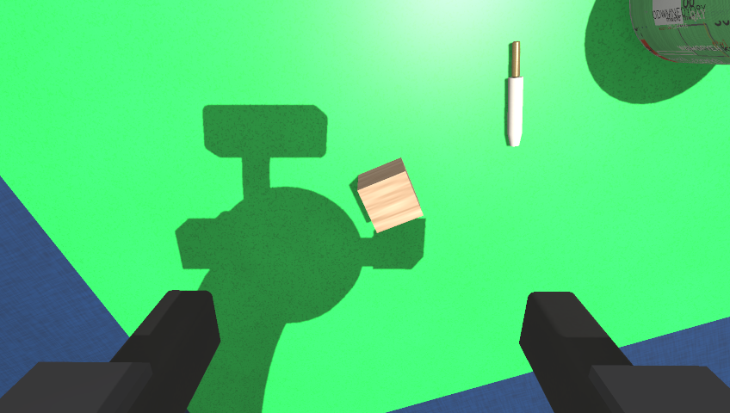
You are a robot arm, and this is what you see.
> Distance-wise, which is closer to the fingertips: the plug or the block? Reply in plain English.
The block — that one's closer.
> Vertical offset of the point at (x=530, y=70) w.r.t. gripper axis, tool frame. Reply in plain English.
Approximately 6.1 cm up.
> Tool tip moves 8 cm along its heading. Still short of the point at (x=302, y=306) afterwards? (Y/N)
Y
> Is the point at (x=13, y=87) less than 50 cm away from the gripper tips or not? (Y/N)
Y
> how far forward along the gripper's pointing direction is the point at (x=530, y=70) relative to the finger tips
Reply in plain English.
Looks like 13.1 cm.
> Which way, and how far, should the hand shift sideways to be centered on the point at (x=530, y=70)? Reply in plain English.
8.8 cm right to line up with the point at (x=530, y=70).
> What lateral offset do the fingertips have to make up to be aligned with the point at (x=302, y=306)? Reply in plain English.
Roughly 4.7 cm left for the point at (x=302, y=306).
